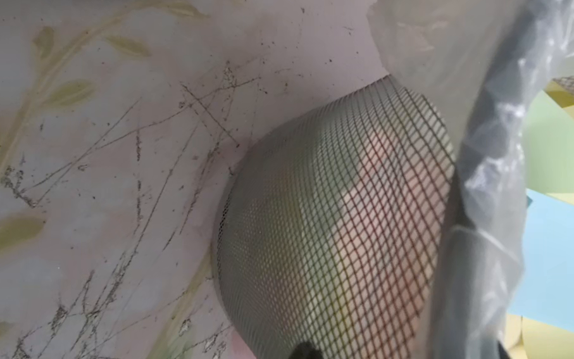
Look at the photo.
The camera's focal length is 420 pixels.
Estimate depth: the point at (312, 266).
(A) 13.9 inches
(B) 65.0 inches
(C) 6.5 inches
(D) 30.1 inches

(C) 6.5 inches

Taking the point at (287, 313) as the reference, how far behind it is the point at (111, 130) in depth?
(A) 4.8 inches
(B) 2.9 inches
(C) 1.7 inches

(A) 4.8 inches

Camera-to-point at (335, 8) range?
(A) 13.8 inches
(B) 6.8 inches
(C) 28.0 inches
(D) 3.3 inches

(A) 13.8 inches

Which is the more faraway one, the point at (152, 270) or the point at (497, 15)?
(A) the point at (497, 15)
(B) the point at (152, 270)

(B) the point at (152, 270)

